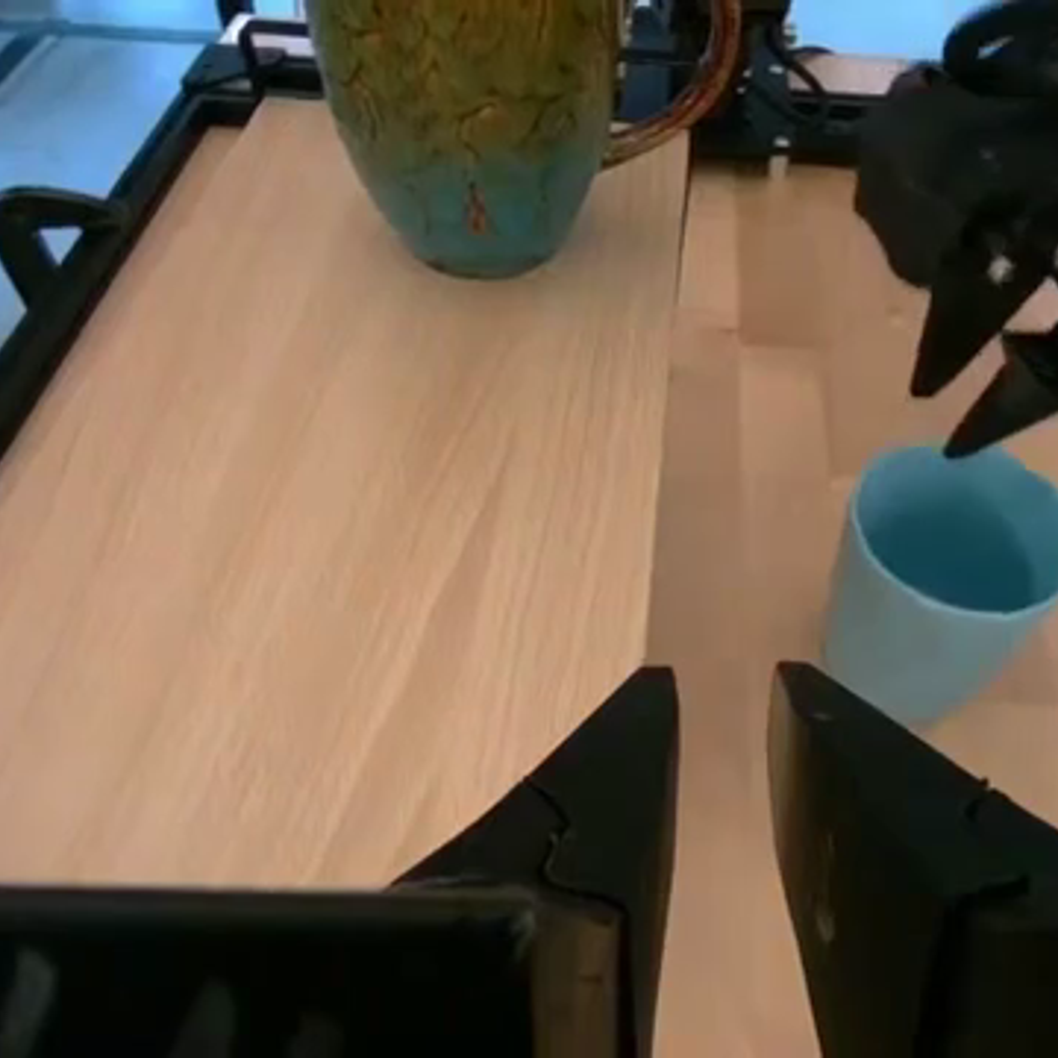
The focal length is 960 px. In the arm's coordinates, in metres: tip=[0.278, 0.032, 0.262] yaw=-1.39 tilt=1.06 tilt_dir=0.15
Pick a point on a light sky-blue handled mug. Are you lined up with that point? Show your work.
Light sky-blue handled mug: at (962, 539)
Going straight down, the gripper lands at: (655, 1009)
Offset right in the image ≈ 0.135 m
Offset up in the image ≈ 0.198 m
Image right, in the arm's axes = (cos(yaw), sin(yaw)) = (cos(-1.39), sin(-1.39)) = (0.180, -0.984)
Image up, in the arm's axes = (-sin(yaw), cos(yaw)) = (0.984, 0.180)
Move = offset right × image right + offset up × image up = 0.135 × (0.180, -0.984) + 0.198 × (0.984, 0.180) = (0.219, -0.097) m
Goal = tip + move = (0.278, 0.032) + (0.219, -0.097) = (0.497, -0.065) m
Length of the move = √(0.219² + (-0.097)²) = 0.240 m
Lined up (within 0.02 m)? 0.240 ≥ 0.02, so no
